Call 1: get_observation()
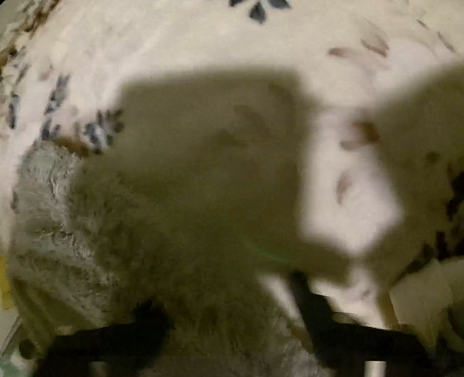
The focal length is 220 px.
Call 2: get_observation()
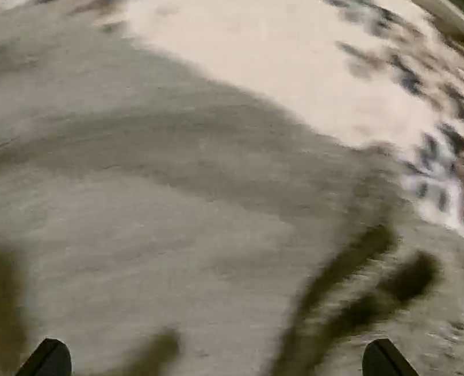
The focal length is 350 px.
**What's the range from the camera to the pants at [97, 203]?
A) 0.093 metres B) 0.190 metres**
B)

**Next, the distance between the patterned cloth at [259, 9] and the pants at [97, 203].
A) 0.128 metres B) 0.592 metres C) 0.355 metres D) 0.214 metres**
D)

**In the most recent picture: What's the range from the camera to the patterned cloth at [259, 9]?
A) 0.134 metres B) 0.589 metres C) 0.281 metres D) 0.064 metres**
C)

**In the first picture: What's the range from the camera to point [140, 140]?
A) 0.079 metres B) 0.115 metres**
B)

